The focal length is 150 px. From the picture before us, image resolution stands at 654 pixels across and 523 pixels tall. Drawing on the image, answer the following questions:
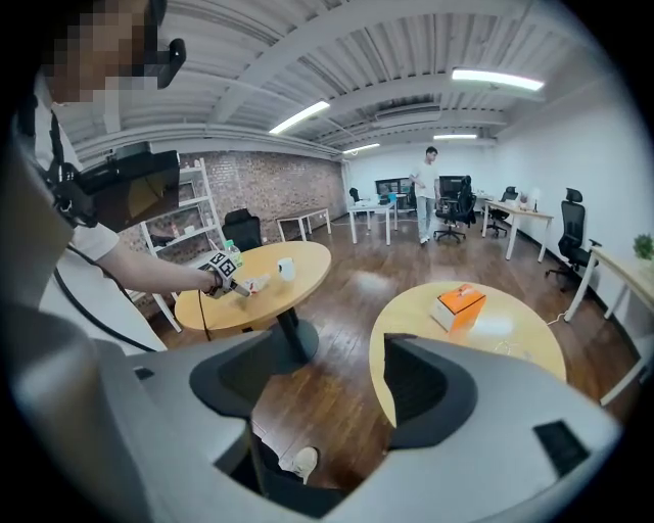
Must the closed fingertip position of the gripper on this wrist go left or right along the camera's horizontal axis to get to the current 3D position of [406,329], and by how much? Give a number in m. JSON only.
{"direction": "right", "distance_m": 0.226}

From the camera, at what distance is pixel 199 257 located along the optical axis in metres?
2.00

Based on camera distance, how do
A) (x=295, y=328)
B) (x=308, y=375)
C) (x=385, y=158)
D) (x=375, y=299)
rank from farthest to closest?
(x=385, y=158)
(x=375, y=299)
(x=295, y=328)
(x=308, y=375)

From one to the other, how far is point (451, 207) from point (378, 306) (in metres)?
2.35

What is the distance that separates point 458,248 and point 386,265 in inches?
54.70

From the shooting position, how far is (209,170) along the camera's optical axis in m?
2.12

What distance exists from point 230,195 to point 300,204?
6.655 ft

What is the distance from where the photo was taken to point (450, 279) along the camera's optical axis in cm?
156.1

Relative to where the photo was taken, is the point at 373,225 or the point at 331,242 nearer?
the point at 331,242

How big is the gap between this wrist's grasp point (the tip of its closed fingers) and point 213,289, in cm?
56.5

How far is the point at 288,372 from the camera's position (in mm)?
939

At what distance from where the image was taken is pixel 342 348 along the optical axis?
1.09 meters

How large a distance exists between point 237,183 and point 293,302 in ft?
10.24

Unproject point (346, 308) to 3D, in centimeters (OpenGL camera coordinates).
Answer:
(17.5, -50.5, -149.2)

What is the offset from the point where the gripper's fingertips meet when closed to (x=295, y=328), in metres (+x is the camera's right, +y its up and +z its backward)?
(-0.301, -0.590, -1.221)

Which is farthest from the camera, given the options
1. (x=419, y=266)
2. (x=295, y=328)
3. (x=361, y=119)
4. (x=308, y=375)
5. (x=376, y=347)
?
(x=361, y=119)

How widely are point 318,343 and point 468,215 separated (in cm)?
311.1

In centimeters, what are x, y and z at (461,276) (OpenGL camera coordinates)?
(162.1, -22.0, -155.1)

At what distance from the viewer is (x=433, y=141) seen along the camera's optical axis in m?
3.69

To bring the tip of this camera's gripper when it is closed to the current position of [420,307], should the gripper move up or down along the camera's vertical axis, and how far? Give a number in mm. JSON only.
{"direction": "down", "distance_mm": 110}

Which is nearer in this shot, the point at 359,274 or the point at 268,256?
the point at 268,256

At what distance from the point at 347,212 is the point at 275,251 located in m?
6.00

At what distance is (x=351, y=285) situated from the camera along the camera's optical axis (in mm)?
1851

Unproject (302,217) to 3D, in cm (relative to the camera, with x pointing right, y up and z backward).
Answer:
(-55.2, 86.7, -314.0)

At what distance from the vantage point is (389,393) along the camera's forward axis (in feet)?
0.82

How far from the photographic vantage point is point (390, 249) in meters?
2.59

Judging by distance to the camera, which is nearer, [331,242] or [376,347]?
[376,347]
